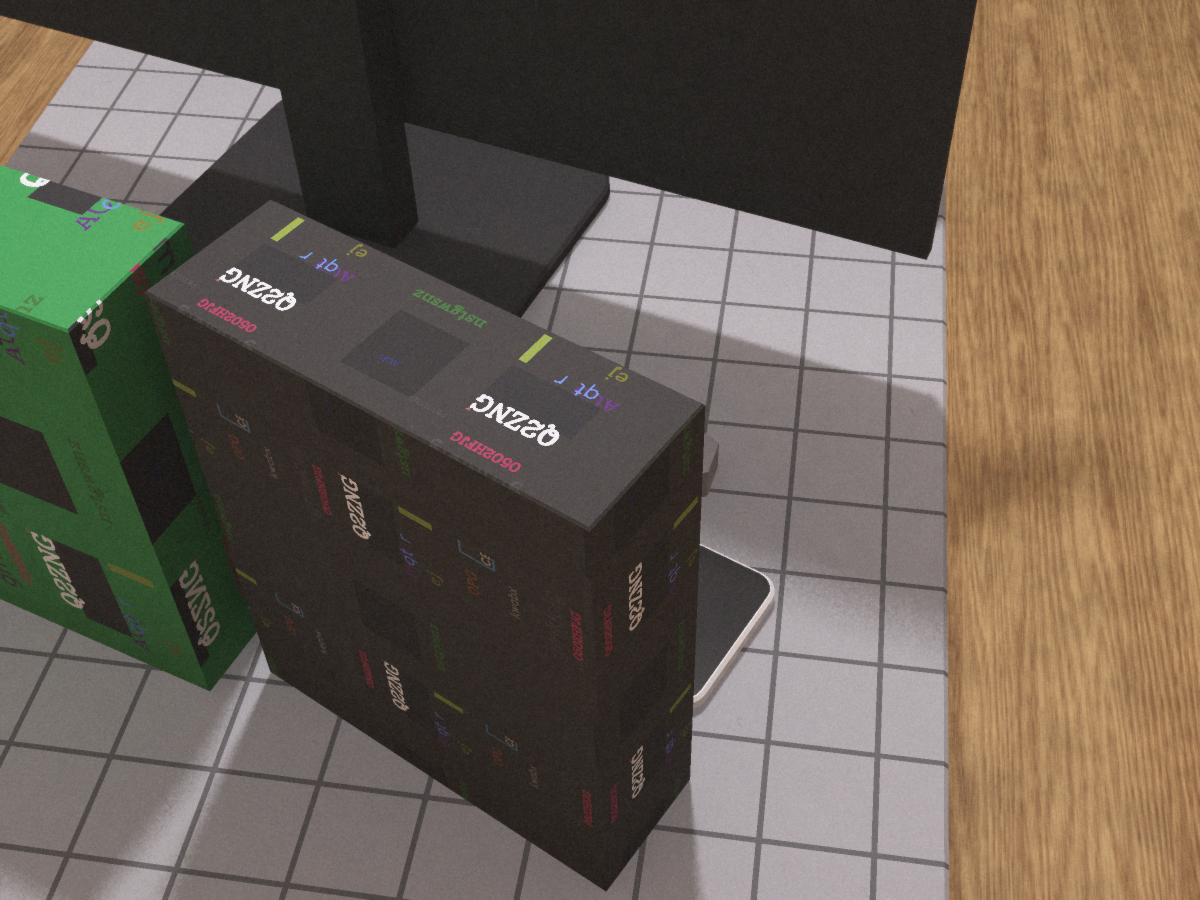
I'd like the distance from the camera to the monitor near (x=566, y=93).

694 millimeters

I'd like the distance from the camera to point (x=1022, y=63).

2354 millimeters

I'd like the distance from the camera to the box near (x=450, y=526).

433 millimeters

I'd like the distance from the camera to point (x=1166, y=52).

2366 millimeters

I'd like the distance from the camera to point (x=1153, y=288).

1979 millimeters

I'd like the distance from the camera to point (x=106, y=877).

551 millimeters

